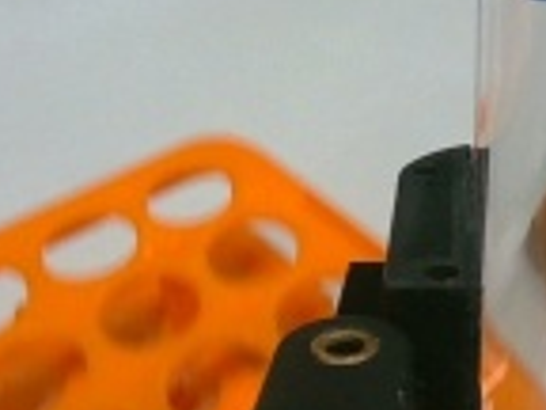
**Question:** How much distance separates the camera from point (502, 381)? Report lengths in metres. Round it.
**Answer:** 0.09

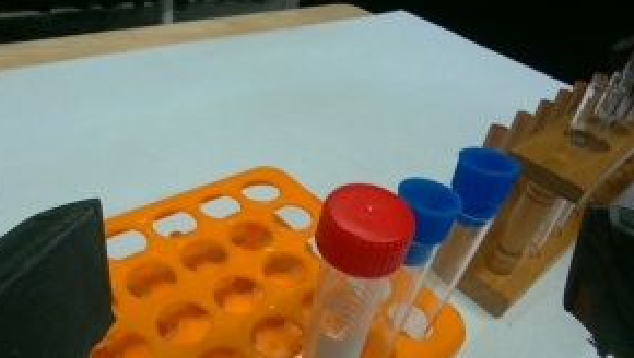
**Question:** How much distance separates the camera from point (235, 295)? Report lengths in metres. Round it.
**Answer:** 0.17

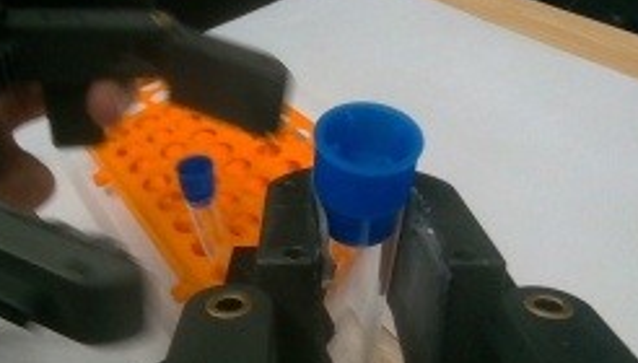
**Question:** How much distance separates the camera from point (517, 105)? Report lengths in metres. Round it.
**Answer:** 0.44

